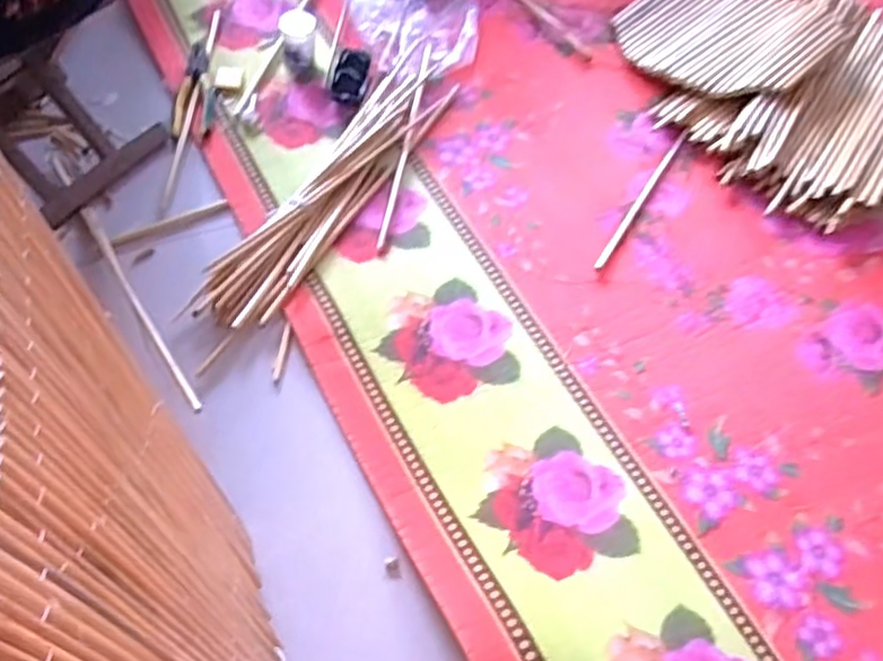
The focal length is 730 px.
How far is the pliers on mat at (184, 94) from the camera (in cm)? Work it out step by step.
Endpoints: (192, 45), (179, 136)
Actual span ≈ 14.3 cm
Span in pixels = √((192 - 179)² + (136 - 45)²) = 92 px
Distance = focal length × actual span / span in pixels = 730 × 14.3 / 92 = 113.5 cm
